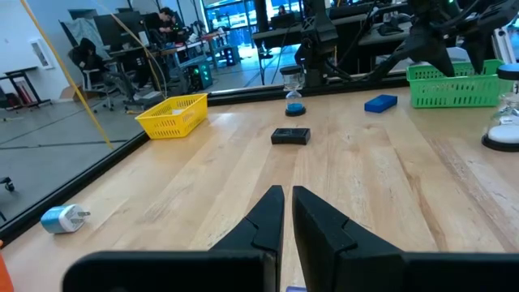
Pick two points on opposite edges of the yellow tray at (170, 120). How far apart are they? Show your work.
Actual size ~ 15.5 cm
Edges: (139, 122), (207, 113)
Size in pixels = sqrt((207 - 139)**2 + (122 - 113)**2) = 69 px
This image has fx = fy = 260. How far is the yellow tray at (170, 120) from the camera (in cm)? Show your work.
Depth = focal length * actual size / size in pixels = 260 * 15.5 / 69 = 58.4 cm
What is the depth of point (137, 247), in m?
0.285
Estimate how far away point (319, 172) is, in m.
0.353
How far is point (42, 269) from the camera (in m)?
0.279
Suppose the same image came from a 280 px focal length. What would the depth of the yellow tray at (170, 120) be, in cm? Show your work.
Depth = focal length * actual size / size in pixels = 280 * 15.5 / 69 = 62.9 cm
